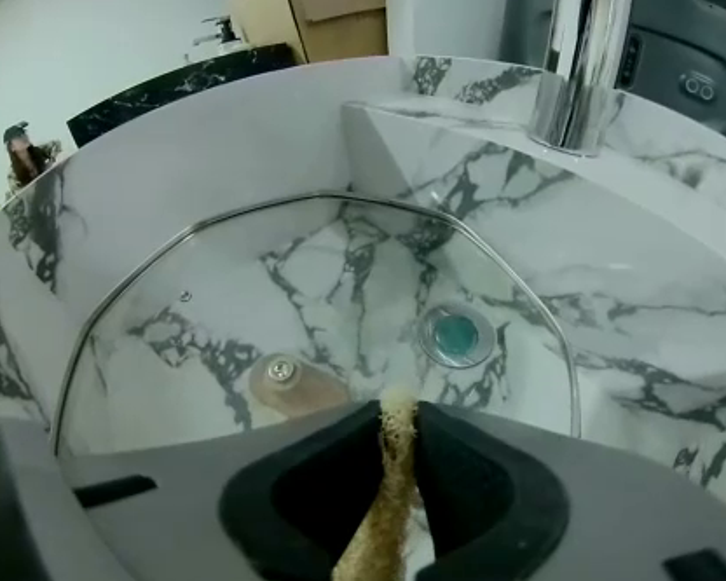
| which nearer the spot at [573, 215] vs the spot at [405, 362] | The spot at [573, 215] |
| which nearer the spot at [629, 365] vs the spot at [308, 358] | The spot at [629, 365] |
| which nearer the spot at [203, 215] vs the spot at [391, 365] | The spot at [391, 365] |
| depth of the spot at [299, 360] | 7.7 in |
